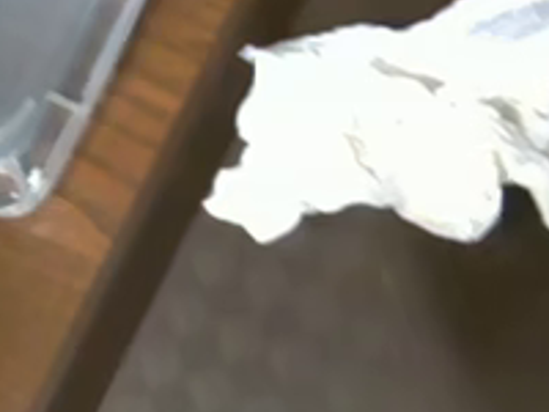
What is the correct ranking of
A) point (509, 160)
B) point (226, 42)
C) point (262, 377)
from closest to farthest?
point (509, 160) → point (262, 377) → point (226, 42)

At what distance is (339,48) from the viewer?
26.2 cm

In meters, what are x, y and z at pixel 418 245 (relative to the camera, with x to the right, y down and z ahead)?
(0.040, 0.012, 0.264)

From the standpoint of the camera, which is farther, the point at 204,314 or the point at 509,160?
the point at 204,314

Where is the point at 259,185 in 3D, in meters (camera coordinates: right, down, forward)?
(-0.005, -0.005, 0.246)

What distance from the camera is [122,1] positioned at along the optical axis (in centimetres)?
30.8

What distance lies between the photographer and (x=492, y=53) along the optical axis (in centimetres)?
25.3

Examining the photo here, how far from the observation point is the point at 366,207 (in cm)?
27.0

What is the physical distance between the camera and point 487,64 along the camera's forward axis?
0.829 ft

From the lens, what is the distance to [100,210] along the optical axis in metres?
0.290

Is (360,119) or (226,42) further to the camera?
(226,42)

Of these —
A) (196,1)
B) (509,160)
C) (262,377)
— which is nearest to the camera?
(509,160)

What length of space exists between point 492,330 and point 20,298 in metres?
0.146

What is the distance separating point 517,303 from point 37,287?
0.146m

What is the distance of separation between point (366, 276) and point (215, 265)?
0.147ft

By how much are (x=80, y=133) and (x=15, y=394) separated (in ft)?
0.297

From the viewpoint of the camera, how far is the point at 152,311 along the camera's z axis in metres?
0.273

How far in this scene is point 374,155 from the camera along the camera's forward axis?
0.248 m

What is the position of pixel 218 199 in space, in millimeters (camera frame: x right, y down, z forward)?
(-16, -2, 246)

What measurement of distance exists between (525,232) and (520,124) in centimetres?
3.2

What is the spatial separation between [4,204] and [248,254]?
86mm

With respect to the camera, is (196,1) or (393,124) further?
(196,1)

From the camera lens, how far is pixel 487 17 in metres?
0.255
